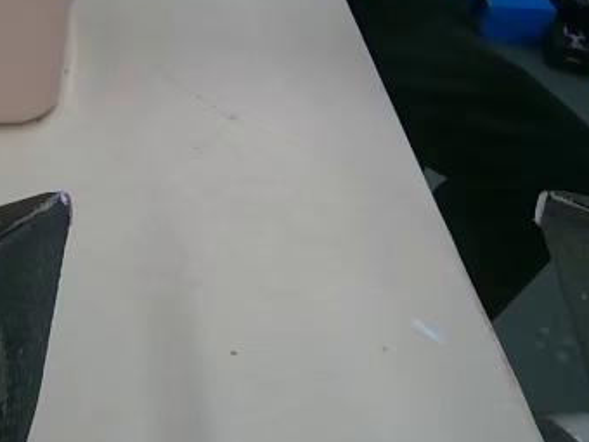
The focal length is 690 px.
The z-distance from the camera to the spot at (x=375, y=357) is twenty-eight centimetres.
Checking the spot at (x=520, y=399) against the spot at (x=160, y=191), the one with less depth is the spot at (x=520, y=399).
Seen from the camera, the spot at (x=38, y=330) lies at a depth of nine centimetres.
